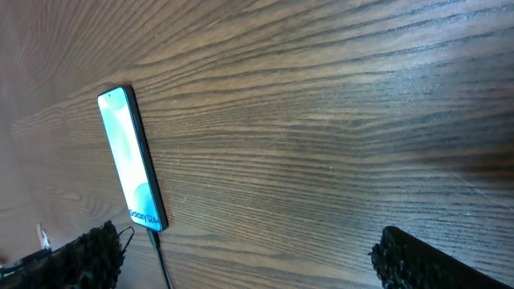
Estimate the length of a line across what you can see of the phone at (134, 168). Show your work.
Physical size ≈ 15.6 cm
Endpoints: (113, 88), (150, 228)
Apparent size = √((150 − 113)² + (228 − 88)²) = 145 px
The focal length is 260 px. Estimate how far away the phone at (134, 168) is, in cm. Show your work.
Distance from the camera = focal length × physical size ÷ apparent size = 260 × 15.6 ÷ 145 = 28.0 cm
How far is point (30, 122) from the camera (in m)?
0.56
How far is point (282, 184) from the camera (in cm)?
16.9
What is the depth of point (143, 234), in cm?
32.8
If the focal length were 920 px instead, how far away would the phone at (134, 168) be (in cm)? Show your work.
Distance from the camera = focal length × physical size ÷ apparent size = 920 × 15.6 ÷ 145 = 99.0 cm
